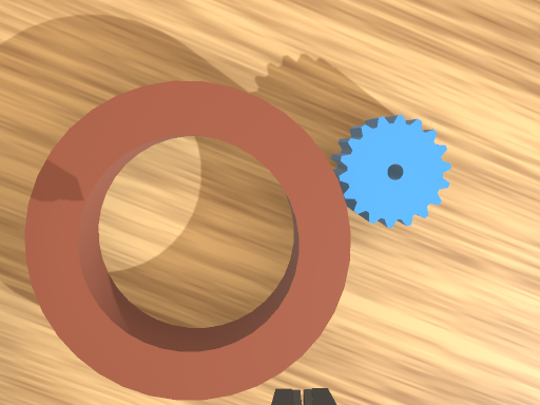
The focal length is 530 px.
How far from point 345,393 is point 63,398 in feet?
0.37

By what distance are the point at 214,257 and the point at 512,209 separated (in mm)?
119

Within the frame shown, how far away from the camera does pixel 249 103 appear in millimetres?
176

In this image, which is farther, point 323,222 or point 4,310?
point 4,310

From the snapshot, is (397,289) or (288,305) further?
(397,289)

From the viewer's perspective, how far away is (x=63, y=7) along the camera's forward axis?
194mm

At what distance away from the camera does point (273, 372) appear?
187 millimetres

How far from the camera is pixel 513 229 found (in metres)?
0.21

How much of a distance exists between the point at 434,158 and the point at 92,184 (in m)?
0.12

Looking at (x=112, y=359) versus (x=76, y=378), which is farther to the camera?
(x=76, y=378)

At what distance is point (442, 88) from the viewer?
0.661ft

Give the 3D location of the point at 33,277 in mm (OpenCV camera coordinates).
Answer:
(-81, 26, 181)

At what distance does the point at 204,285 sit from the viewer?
207 mm

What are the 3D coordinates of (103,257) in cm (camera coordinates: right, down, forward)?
(-6.5, 2.2, 20.5)

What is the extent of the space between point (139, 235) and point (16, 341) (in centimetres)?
6.5

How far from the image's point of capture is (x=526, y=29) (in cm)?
20.0

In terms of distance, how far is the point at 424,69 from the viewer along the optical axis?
0.20 m
